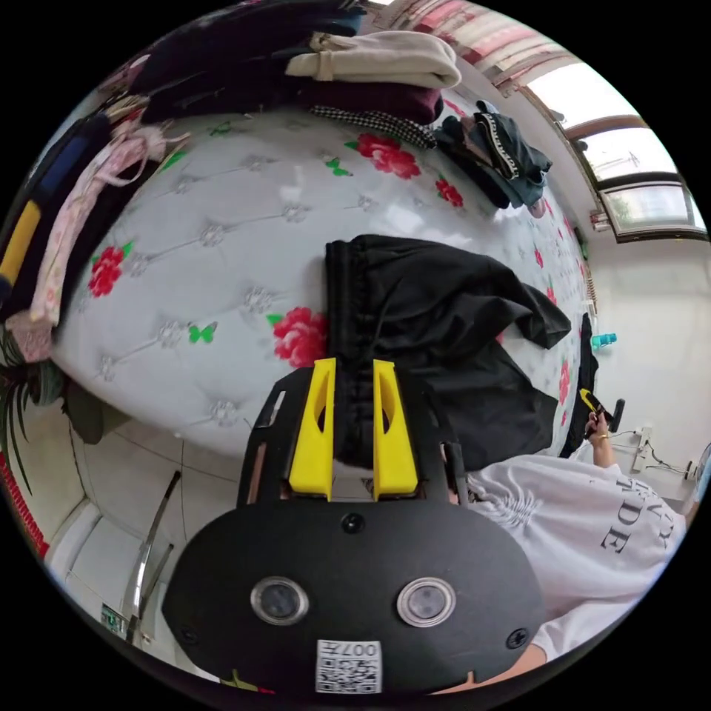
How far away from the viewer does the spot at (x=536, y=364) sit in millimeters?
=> 566 millimetres
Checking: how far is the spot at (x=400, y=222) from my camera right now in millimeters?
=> 346 millimetres
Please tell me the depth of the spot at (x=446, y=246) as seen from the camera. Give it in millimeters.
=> 316 millimetres
